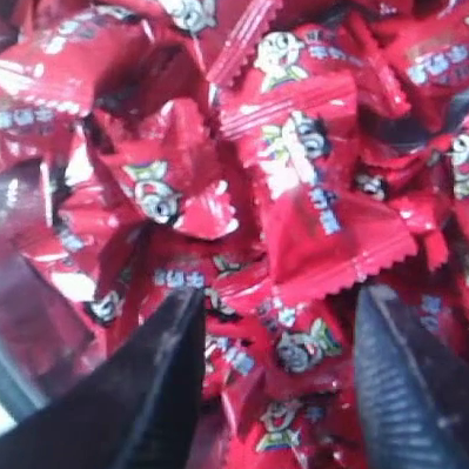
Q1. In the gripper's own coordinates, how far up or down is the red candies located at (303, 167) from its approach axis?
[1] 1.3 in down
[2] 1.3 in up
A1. [2] 1.3 in up

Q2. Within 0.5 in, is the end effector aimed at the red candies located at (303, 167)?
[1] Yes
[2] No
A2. [2] No

